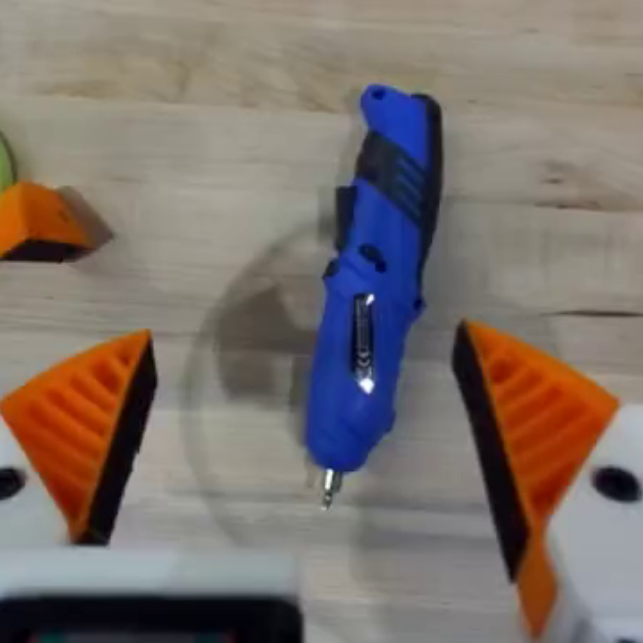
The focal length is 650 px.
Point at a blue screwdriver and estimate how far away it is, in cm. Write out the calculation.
Position in the image: (370, 284)
Opposite edges: (341, 478), (405, 94)
Size in pixels = sqrt((405 - 341)**2 + (478 - 94)**2) = 389 px
True size ~ 20.5 cm
Depth = focal length * true size / size in pixels = 650 * 20.5 / 389 = 34.3 cm
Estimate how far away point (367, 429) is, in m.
0.34
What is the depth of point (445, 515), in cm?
38.7
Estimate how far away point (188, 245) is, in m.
0.38
